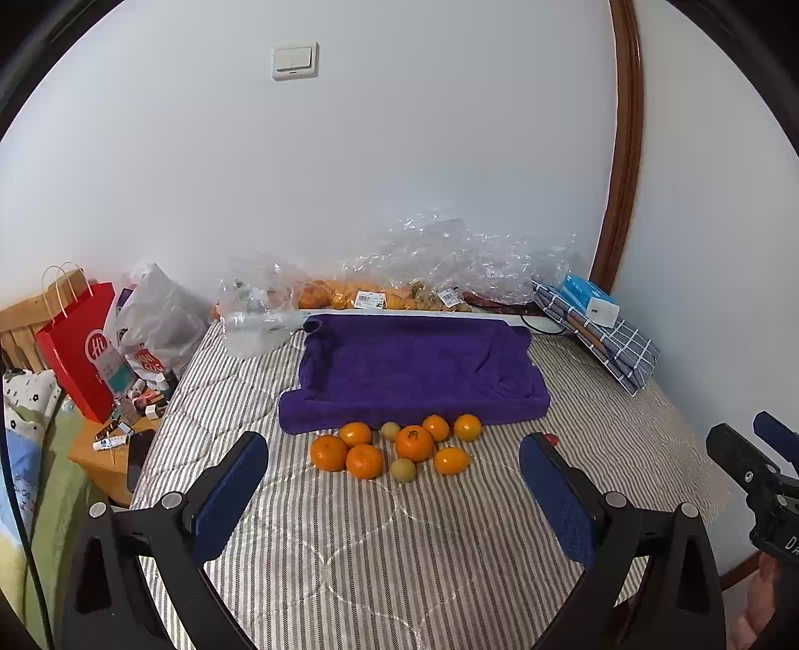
How much is the width of the large orange at pixel column 414, row 441 (cm)? Answer: 4.3 cm.
Which is farther from the spot the photo was taken from, the grey-and-white striped cover at pixel column 328, row 560 or the purple towel at pixel column 373, row 371? Answer: The purple towel.
What is the distance between the camera and the large orange at pixel column 414, row 441 (cm)? Answer: 32.3 cm.
